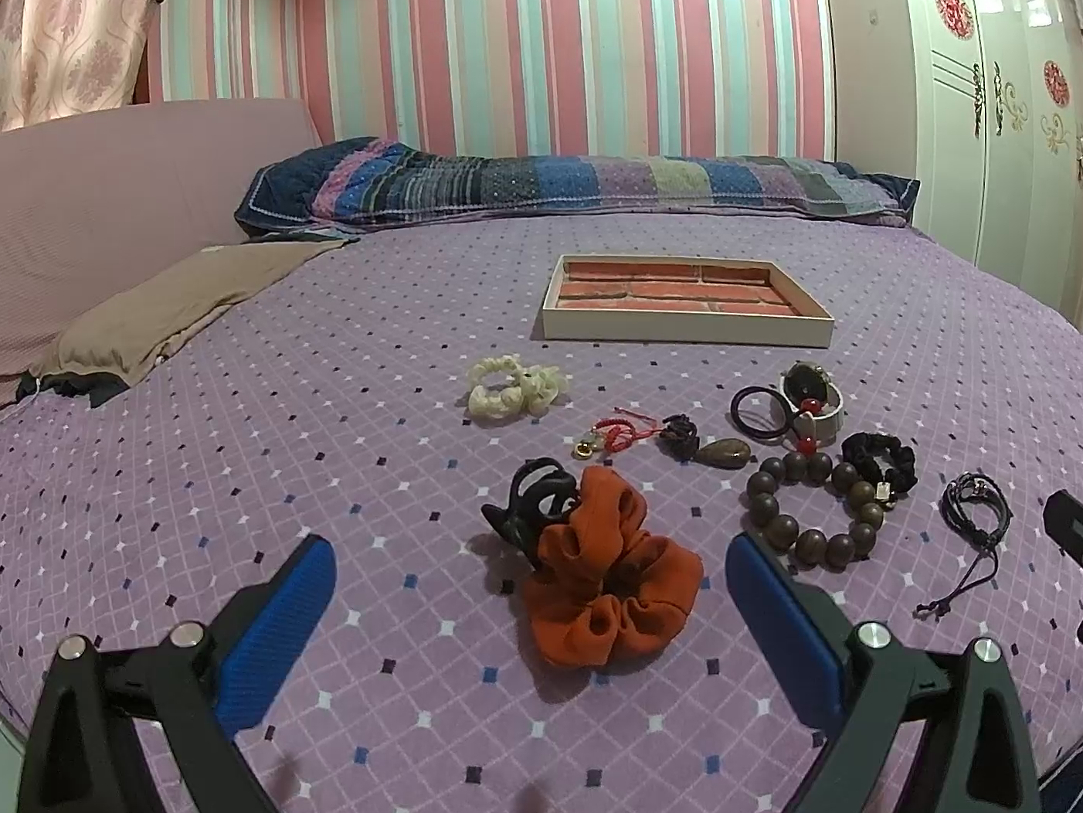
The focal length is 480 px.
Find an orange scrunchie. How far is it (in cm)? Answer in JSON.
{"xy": [614, 590], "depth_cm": 21.0}
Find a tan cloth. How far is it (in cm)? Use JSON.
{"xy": [142, 325], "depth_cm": 59.3}
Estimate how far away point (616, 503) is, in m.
0.202
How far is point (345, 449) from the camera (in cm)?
34.0
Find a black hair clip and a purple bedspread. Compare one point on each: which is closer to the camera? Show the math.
Black hair clip: at (520, 524), depth ≈ 22.8 cm
Purple bedspread: at (421, 747), depth ≈ 16.3 cm
Compare the depths: 16.3 < 22.8
Closer to the camera: purple bedspread
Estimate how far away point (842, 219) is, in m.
1.168
